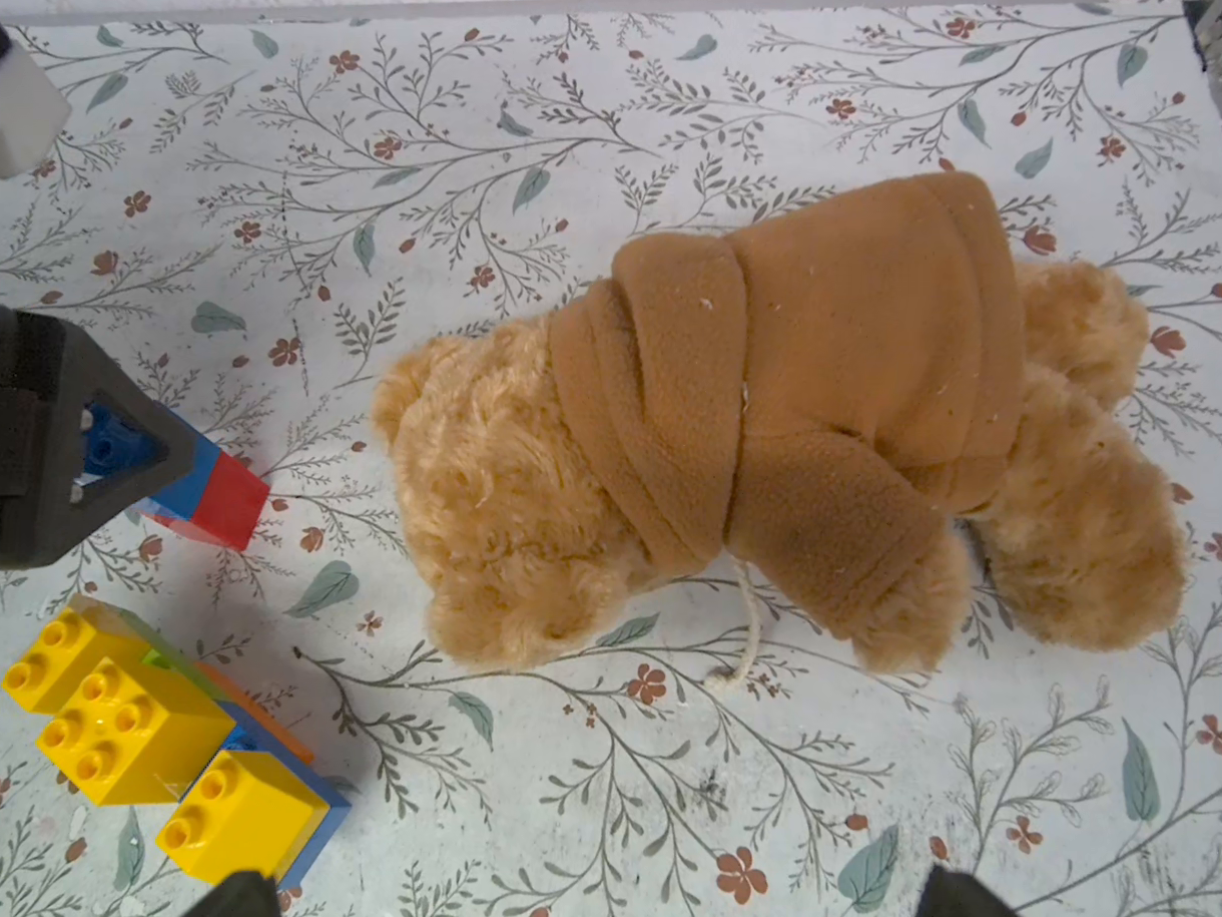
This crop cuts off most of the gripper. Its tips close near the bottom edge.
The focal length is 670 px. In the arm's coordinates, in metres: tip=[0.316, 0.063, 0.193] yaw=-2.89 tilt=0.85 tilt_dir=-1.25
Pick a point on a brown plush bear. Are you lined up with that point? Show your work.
Brown plush bear: at (793, 413)
Where the gripper would land, going straight down: (639, 859)
Error right in the image ≈ 0.051 m
Error up in the image ≈ 0.121 m
Image right, in the arm's axes = (cos(yaw), sin(yaw)) = (cos(-2.89), sin(-2.89)) = (-0.969, -0.249)
Image up, in the arm's axes = (-sin(yaw), cos(yaw)) = (0.249, -0.969)
Move = error right × image right + error up × image up = 0.051 × (-0.969, -0.249) + 0.121 × (0.249, -0.969) = (-0.019, -0.130) m
New position = tip + move = (0.316, 0.063) + (-0.019, -0.130) = (0.297, -0.067) m
Length of the move = √((-0.019)² + (-0.130)²) = 0.131 m
Lined up (within 0.02 m)? 0.131 ≥ 0.02, so no
